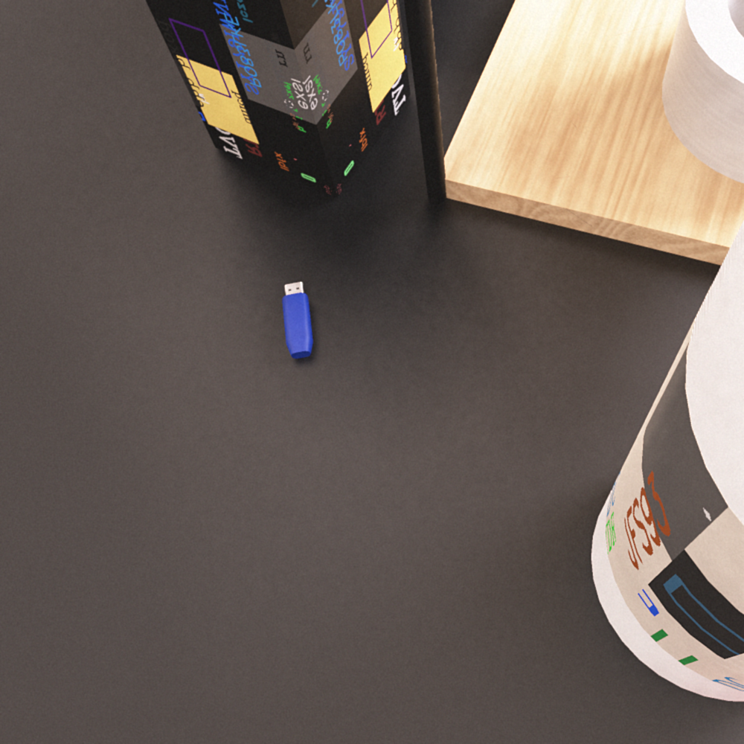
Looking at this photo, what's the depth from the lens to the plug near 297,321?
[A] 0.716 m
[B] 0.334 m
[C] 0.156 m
B
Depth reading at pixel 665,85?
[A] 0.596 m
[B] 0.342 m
B
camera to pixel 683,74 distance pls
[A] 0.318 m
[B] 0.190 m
A
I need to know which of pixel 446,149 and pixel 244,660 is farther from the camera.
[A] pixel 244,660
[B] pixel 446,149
B
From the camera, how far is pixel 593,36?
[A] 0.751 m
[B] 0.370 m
B
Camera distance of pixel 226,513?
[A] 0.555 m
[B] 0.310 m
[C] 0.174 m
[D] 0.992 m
B
